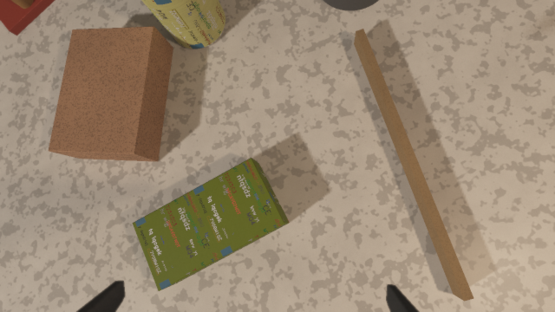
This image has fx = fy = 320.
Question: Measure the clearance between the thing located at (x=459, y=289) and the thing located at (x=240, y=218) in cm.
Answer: approximately 12 cm

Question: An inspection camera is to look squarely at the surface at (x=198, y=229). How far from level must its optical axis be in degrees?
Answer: approximately 90°

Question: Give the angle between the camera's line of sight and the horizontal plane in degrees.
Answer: approximately 76°

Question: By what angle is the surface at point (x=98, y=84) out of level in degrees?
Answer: approximately 0°

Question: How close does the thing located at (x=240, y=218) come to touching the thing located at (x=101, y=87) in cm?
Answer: approximately 6 cm

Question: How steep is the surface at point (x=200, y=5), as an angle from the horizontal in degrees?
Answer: approximately 90°

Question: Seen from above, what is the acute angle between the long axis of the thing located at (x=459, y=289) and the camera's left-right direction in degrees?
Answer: approximately 73°

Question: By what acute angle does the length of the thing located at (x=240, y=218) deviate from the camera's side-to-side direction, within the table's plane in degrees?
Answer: approximately 28°

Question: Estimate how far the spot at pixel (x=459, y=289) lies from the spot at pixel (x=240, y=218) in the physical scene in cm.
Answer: approximately 19 cm

